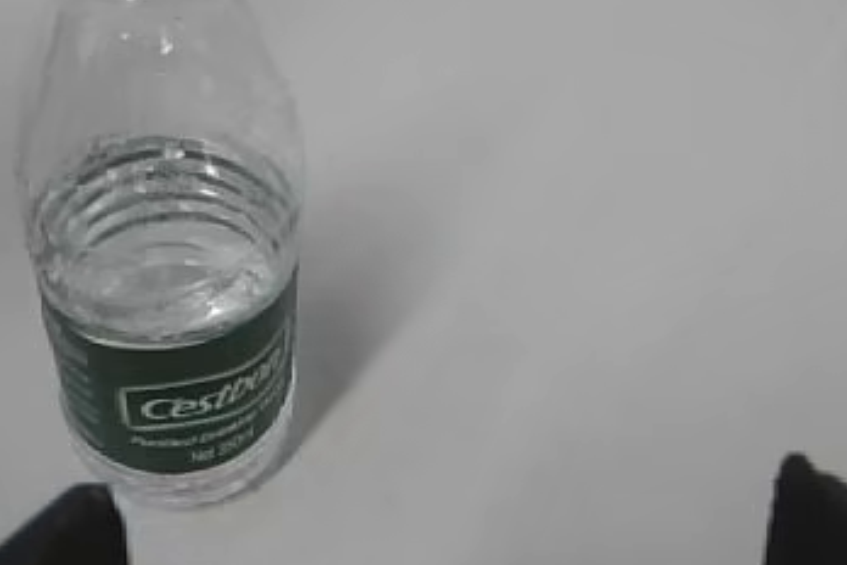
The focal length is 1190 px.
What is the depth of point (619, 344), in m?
0.363
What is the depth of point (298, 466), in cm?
32.3
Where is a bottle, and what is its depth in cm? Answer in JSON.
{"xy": [166, 252], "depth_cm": 23.7}
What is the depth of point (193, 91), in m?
0.218
